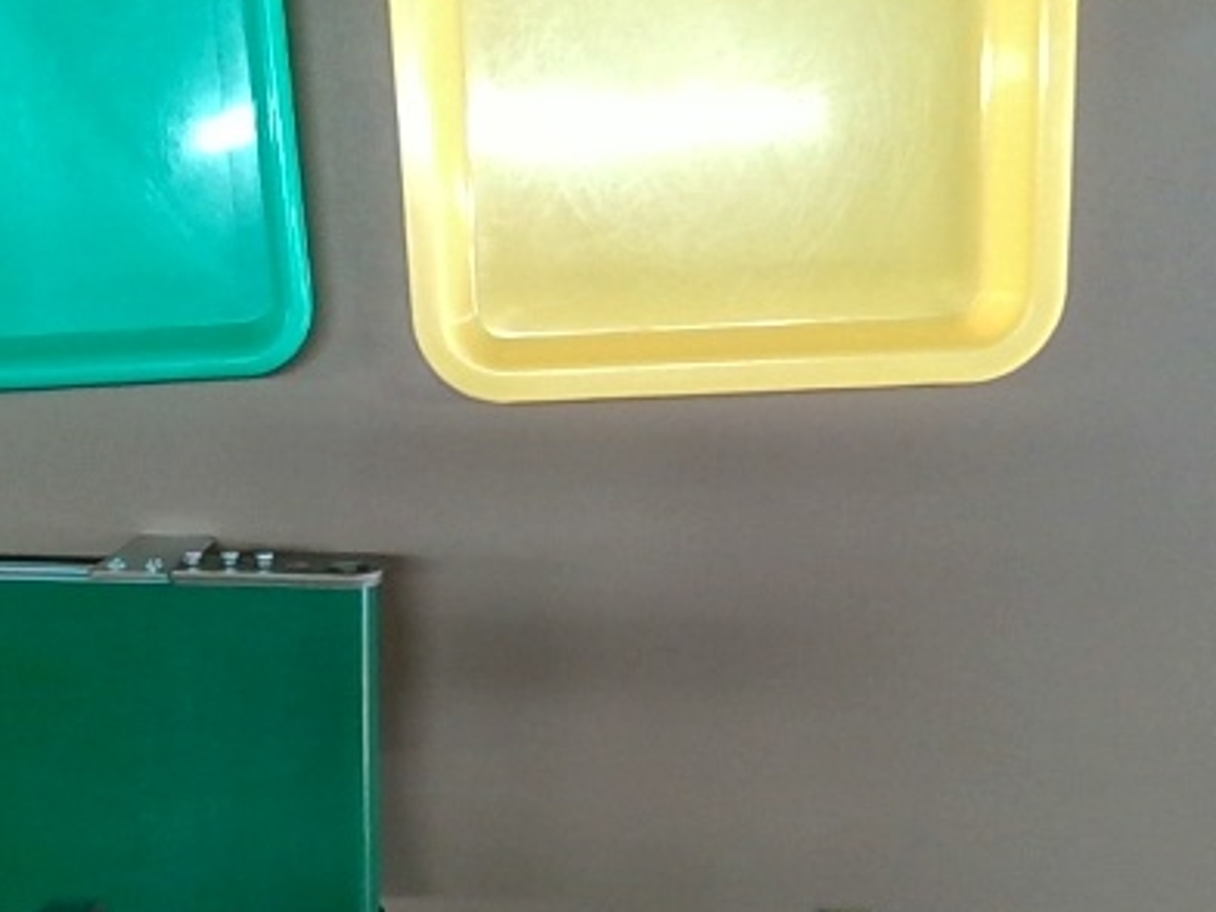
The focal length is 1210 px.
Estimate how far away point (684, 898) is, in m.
0.568
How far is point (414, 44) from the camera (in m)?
0.471
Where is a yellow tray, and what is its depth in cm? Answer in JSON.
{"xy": [733, 10], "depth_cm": 48.5}
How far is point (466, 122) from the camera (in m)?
0.496
